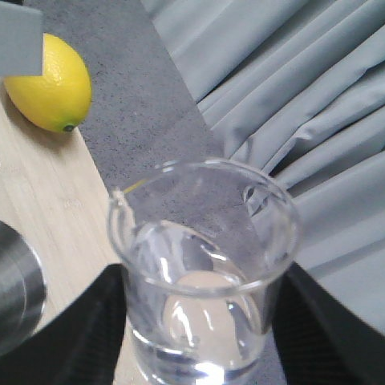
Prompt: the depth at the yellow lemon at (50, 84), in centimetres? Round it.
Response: Roughly 30 centimetres.

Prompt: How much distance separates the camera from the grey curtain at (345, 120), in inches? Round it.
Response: Roughly 22 inches.

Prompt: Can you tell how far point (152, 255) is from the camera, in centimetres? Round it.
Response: Roughly 12 centimetres.

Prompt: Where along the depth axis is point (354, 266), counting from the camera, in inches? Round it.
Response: Roughly 24 inches.

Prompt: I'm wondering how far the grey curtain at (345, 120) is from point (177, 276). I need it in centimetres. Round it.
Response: Roughly 49 centimetres.

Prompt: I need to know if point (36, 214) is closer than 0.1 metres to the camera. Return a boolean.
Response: False

